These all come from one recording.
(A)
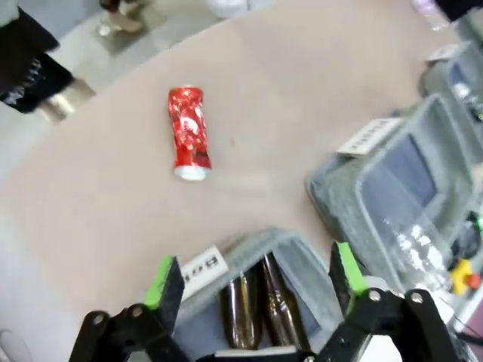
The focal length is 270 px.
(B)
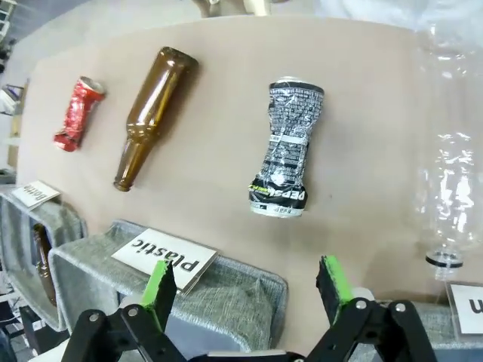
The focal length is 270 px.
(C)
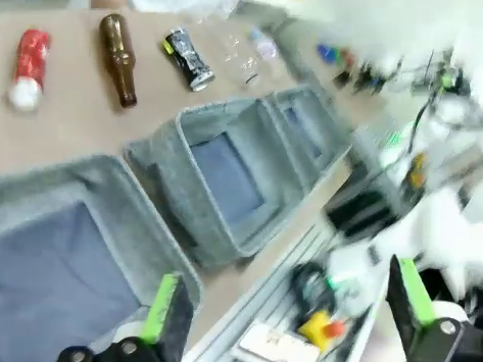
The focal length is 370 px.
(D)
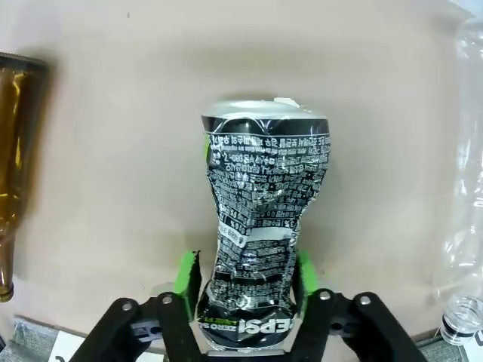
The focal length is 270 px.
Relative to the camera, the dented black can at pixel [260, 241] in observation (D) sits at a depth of 11 centimetres.
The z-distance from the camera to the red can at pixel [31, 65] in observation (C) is 43 centimetres.
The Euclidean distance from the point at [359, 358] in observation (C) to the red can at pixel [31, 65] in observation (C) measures 95 centimetres.
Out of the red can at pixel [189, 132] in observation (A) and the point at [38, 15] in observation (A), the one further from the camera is the point at [38, 15] in observation (A).
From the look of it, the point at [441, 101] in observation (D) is 14 centimetres from the camera.
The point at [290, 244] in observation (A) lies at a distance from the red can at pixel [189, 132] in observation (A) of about 20 centimetres.
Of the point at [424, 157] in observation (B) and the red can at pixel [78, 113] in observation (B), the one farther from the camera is the red can at pixel [78, 113] in observation (B).
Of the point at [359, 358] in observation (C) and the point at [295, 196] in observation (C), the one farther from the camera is the point at [359, 358] in observation (C).
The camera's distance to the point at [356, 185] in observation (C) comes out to 209 centimetres.
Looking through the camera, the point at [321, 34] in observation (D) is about 13 centimetres away.
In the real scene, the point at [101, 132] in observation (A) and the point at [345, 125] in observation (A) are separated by 40 centimetres, point to point.
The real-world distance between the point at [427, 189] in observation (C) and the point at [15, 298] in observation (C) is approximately 248 centimetres.
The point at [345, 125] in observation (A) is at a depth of 44 centimetres.
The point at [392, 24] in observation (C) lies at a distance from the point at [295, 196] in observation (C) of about 281 centimetres.
